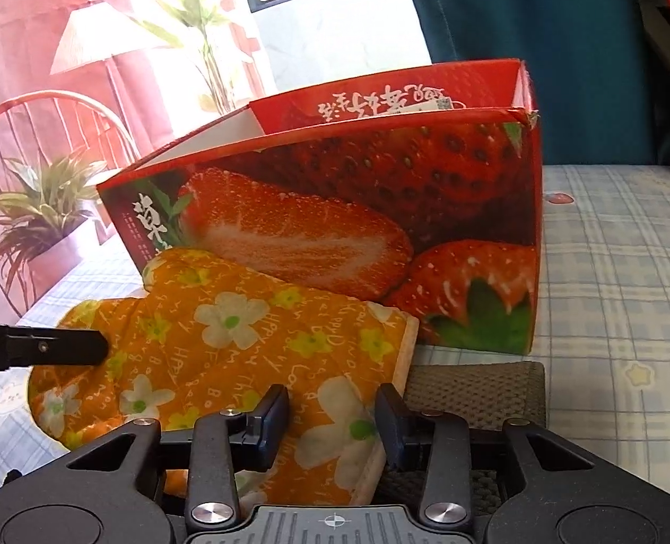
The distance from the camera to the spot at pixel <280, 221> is eight inches.
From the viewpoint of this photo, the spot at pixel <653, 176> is thirteen inches away.
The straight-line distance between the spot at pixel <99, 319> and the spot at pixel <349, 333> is six inches.
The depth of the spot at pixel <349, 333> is seven inches.
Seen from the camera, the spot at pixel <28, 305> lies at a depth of nineteen inches.
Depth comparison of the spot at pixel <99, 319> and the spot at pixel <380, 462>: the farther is the spot at pixel <99, 319>.
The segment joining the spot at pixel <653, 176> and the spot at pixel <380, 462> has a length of seventeen inches.
